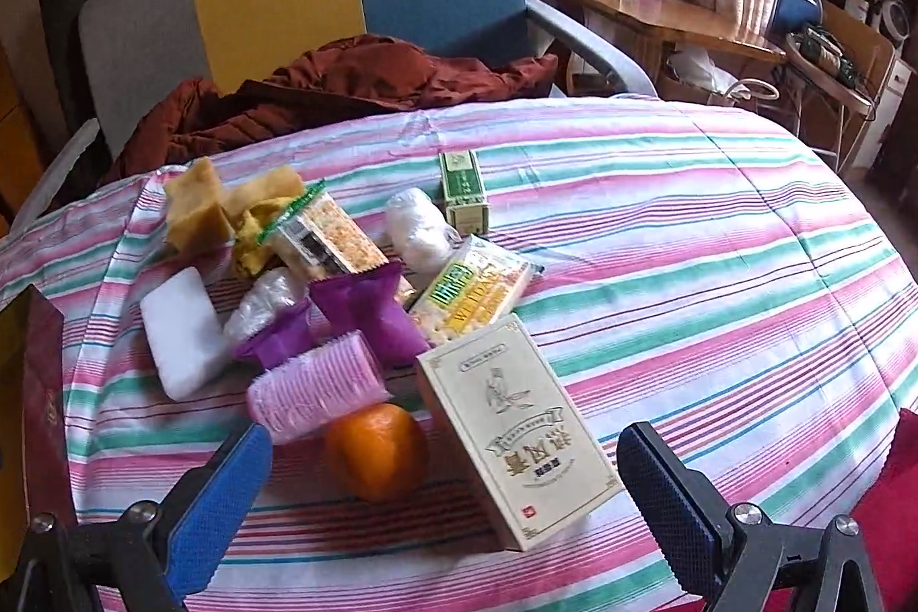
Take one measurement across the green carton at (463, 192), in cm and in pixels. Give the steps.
Physical span: about 3.2 cm
Edges: (442, 195), (485, 191)
Span in the image = sqrt((485 - 442)^2 + (195 - 191)^2) = 43 px
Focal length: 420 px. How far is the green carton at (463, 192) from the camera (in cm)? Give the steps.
Distance from the camera = focal length * physical span / span in the image = 420 * 3.2 / 43 = 31.3 cm
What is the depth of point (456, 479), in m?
0.21
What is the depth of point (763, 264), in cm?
28.5
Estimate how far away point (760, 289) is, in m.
0.27
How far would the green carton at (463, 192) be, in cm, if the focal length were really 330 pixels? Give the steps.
Distance from the camera = focal length * physical span / span in the image = 330 * 3.2 / 43 = 24.6 cm
